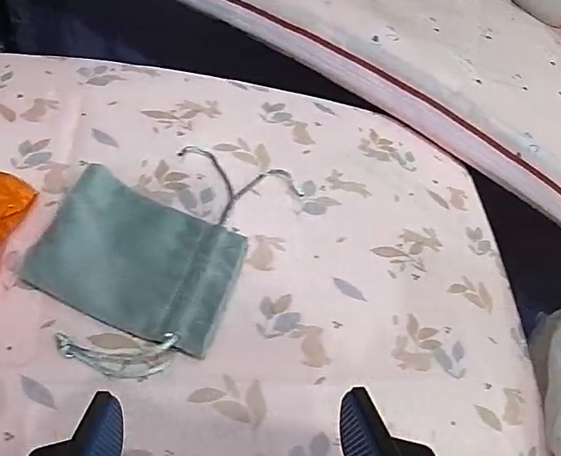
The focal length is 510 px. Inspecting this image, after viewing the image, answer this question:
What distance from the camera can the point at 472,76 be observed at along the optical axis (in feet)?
1.289

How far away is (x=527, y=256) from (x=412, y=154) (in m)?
0.153

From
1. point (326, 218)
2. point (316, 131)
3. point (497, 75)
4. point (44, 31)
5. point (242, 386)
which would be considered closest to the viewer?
point (242, 386)

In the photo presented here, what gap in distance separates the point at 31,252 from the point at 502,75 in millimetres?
422

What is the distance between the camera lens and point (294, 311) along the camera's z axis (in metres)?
0.250

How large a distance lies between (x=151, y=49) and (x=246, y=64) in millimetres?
234

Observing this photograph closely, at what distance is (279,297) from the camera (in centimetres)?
25.3

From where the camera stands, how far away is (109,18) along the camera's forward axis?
23.38 inches

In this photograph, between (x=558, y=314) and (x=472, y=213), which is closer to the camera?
(x=558, y=314)

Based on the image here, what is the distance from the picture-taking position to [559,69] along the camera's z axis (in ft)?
1.693

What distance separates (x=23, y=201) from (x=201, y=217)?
0.308ft

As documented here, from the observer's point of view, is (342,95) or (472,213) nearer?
(472,213)

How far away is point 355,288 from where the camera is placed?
27.0cm

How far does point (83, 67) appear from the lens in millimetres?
320

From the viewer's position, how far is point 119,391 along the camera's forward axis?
0.200 meters

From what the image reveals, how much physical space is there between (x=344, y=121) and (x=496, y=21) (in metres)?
0.316

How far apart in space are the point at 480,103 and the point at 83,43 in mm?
526

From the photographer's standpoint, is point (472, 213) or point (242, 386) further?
point (472, 213)

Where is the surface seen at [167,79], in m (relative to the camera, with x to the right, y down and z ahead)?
(-0.076, -0.103, 0.335)

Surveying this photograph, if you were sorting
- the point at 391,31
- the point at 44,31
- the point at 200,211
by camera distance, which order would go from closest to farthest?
the point at 200,211
the point at 391,31
the point at 44,31

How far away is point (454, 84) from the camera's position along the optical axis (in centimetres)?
36.8

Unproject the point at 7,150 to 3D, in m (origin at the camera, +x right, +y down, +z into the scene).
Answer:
(-0.154, -0.047, 0.257)

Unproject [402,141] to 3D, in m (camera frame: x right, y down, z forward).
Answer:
(0.092, -0.066, 0.374)
